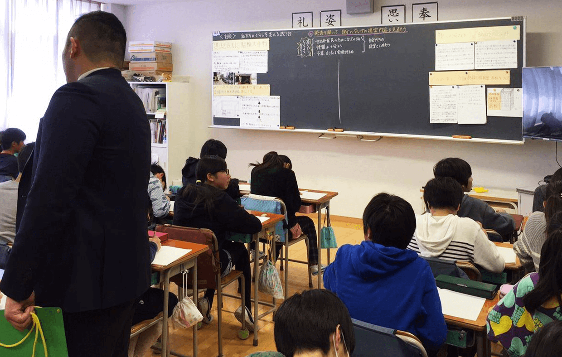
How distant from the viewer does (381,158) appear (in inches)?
247

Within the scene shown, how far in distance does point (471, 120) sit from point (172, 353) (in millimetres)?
3775

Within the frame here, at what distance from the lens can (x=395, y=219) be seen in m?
1.97

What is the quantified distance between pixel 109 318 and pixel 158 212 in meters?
2.23

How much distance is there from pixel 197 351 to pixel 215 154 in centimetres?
167

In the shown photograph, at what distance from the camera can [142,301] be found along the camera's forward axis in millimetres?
2518

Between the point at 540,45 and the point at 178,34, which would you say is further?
the point at 178,34

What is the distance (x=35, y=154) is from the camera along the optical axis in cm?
152

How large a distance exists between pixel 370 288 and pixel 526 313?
1.67ft

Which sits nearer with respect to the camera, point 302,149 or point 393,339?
point 393,339

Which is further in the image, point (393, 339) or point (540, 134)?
point (540, 134)

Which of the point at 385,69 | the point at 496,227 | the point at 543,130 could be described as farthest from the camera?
the point at 385,69

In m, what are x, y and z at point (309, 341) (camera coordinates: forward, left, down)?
(1.32, -0.07, 0.39)

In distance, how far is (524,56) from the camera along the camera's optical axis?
16.6ft

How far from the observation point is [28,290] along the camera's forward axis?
1.42 m

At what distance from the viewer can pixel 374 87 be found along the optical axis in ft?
19.7

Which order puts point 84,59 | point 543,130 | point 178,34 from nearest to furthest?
point 84,59 < point 543,130 < point 178,34

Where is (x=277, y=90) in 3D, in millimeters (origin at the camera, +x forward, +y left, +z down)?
(6609, 41, -1066)

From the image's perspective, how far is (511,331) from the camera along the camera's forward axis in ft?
5.87

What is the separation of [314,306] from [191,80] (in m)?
6.45

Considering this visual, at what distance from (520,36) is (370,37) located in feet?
5.08

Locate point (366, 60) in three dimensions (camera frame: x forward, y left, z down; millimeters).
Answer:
(6012, -944, -1293)

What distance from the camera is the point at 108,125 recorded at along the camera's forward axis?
151cm
